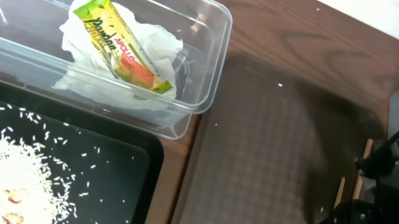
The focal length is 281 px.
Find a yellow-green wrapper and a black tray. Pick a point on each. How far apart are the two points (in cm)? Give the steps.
Yellow-green wrapper: at (122, 46), depth ≈ 33.1 cm
Black tray: at (116, 171), depth ≈ 34.3 cm
Gap across the image ≈ 14.9 cm
Depth gap = 34.3 − 33.1 = 1.2 cm
Straight-line distance = √(gap across the image² + depth gap²) = √(14.9² + 1.2²) = 14.9 cm
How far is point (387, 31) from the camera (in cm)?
50.9
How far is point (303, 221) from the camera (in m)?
0.392
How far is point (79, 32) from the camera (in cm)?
32.1
